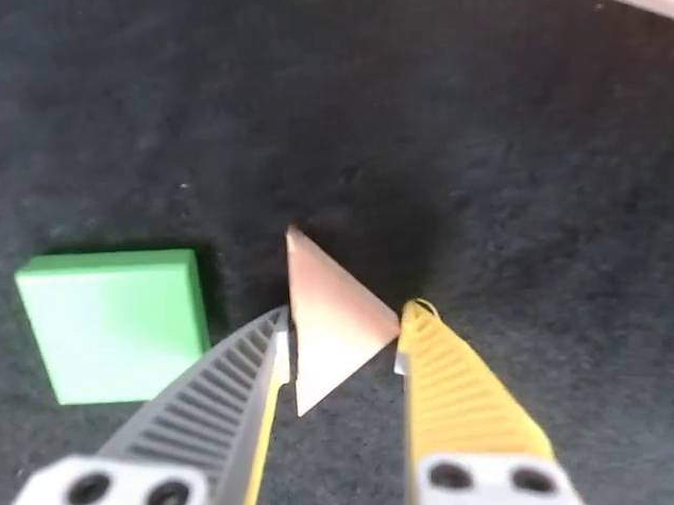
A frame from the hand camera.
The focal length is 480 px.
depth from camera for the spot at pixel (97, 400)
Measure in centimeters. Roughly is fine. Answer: It's roughly 12 centimeters from the lens.
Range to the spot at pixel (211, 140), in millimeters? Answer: Roughly 94 millimeters.
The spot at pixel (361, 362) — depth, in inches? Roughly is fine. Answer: 5 inches from the camera.
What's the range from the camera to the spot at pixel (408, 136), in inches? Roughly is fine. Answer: Around 4 inches.
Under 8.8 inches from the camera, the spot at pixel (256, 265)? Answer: yes
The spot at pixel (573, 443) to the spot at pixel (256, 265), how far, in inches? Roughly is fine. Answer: Approximately 4 inches.
